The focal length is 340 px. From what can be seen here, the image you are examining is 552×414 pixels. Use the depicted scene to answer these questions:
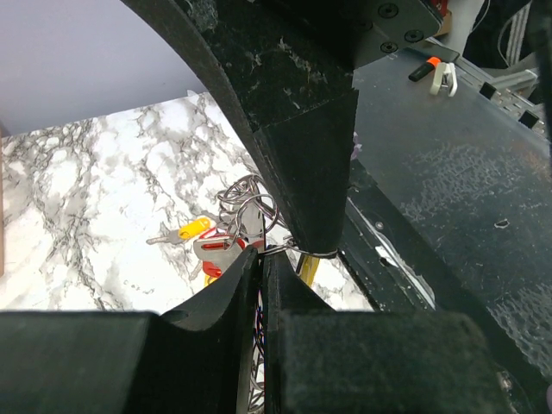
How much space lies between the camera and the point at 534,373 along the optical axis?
387 mm

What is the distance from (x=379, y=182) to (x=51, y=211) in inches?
20.14

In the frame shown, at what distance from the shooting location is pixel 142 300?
42.0 cm

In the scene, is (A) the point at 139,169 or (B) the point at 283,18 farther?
(A) the point at 139,169

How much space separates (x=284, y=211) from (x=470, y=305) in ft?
1.38

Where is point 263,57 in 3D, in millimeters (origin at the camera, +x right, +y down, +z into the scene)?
(-5, -48, 105)

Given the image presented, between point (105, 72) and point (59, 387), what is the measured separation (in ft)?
2.38

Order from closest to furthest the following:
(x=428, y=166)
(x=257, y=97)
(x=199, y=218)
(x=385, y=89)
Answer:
1. (x=257, y=97)
2. (x=199, y=218)
3. (x=428, y=166)
4. (x=385, y=89)

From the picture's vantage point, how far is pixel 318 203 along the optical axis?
0.388ft

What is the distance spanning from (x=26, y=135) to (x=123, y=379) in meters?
0.73

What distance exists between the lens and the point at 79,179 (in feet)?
1.76

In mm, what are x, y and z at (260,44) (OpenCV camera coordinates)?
(-6, -52, 104)

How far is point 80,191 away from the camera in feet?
1.72

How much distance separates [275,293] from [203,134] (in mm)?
571

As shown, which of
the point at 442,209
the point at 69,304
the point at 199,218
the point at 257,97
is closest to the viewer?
the point at 257,97

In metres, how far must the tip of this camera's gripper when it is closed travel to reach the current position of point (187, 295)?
0.31

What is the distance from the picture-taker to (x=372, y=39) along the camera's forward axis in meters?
0.12

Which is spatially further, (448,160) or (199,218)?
(448,160)

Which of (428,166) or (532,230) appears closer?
(532,230)

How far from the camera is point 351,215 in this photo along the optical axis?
1.701ft

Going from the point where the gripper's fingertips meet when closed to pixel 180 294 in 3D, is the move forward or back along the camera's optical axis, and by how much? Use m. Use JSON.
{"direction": "forward", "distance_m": 0.278}

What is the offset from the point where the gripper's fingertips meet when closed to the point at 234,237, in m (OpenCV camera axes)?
(-0.015, -0.006, 0.015)

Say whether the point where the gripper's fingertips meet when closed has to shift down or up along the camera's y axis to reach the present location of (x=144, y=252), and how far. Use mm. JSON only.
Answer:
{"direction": "down", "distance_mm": 37}

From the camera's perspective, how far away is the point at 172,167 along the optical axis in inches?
22.21

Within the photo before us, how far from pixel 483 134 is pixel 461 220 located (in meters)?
0.24

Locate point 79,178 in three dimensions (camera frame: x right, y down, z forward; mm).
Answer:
(-321, -54, 540)

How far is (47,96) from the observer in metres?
0.61
